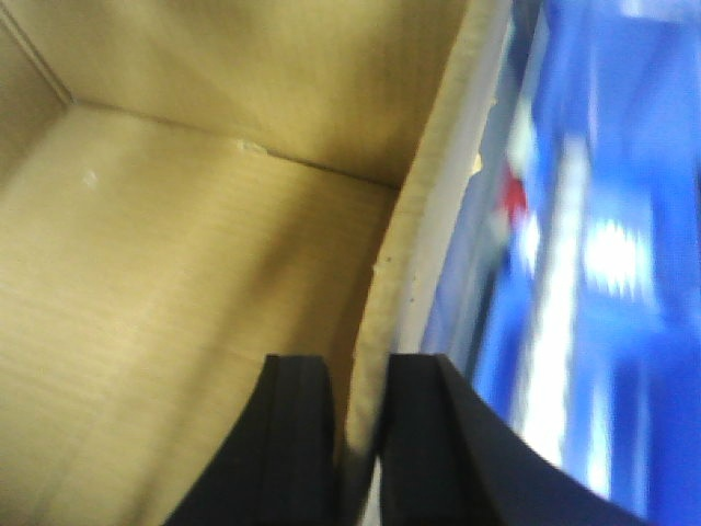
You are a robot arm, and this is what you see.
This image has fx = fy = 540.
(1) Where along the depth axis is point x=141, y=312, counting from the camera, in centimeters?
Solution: It's 30.5 cm away.
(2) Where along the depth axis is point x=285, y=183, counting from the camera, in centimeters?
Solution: It's 34.1 cm away.
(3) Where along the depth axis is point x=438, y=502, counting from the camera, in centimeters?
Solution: It's 7.3 cm away.
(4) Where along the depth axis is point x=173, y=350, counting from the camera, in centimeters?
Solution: It's 29.4 cm away.
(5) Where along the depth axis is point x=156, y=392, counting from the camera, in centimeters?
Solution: It's 28.5 cm away.
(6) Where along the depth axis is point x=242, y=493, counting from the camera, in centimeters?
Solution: It's 7.0 cm away.
